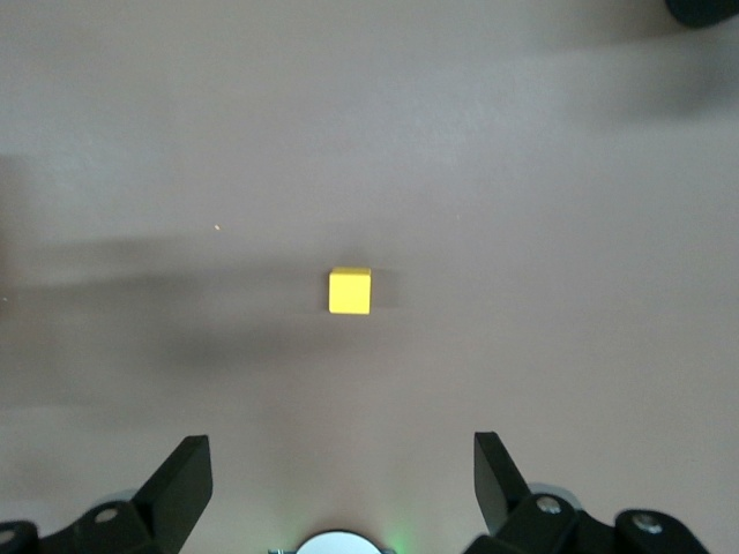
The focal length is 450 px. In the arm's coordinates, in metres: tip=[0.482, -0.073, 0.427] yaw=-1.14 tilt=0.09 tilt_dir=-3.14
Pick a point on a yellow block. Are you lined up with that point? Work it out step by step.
Yellow block: at (350, 283)
Spot straight below the gripper: (372, 260)
Gap right in the picture: about -0.026 m
Gap up in the picture: about -0.021 m
Picture right, in the arm's axes = (cos(yaw), sin(yaw)) = (cos(-1.14), sin(-1.14)) = (0.418, -0.909)
Picture up, in the arm's axes = (-sin(yaw), cos(yaw)) = (0.909, 0.418)
Move = gap right * picture right + gap up * picture up = -0.026 * (0.418, -0.909) + (-0.021) * (0.909, 0.418) = (-0.030, 0.015) m
Target = tip + move = (0.482, -0.073) + (-0.030, 0.015) = (0.452, -0.058) m
Length of the move = sqrt((-0.030)^2 + 0.015^2) = 0.034 m
Lined up (within 0.02 m)? 0.034 >= 0.02, so no
